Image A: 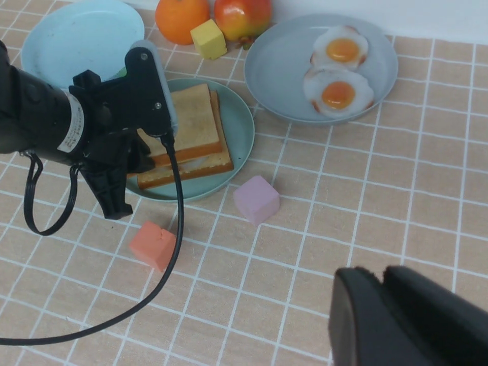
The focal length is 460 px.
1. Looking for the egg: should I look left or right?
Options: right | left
right
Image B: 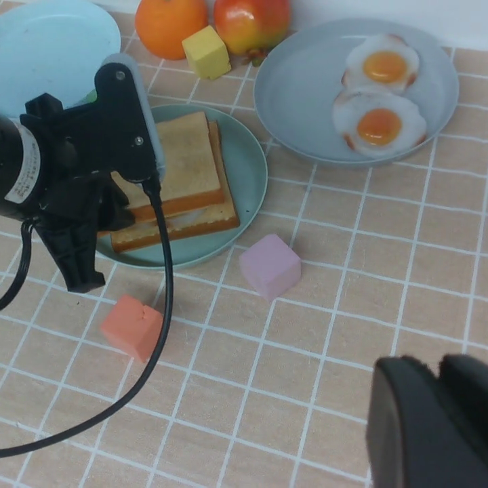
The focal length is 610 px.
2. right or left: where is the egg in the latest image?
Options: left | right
right
